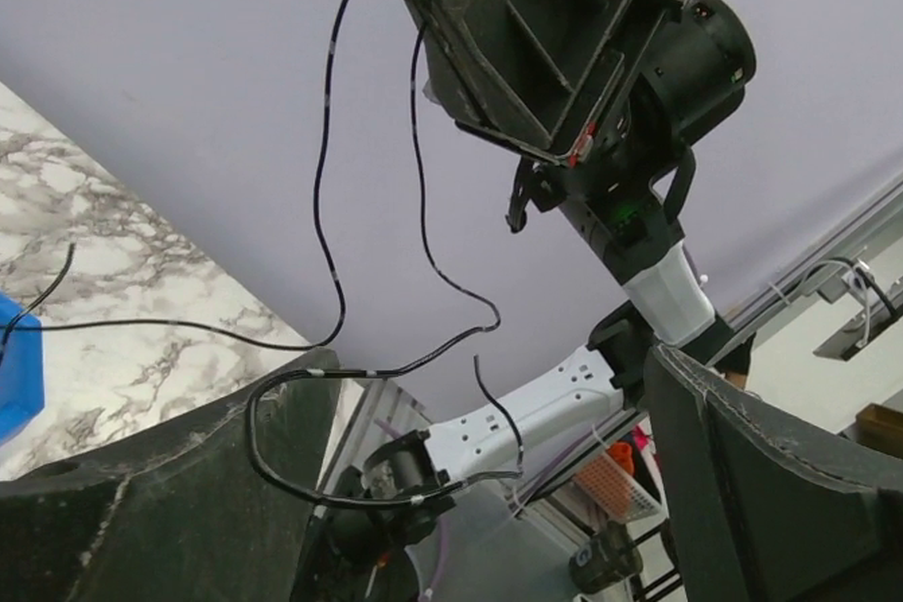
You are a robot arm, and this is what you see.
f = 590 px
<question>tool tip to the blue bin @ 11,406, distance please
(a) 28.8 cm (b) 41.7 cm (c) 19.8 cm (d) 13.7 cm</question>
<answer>(b) 41.7 cm</answer>
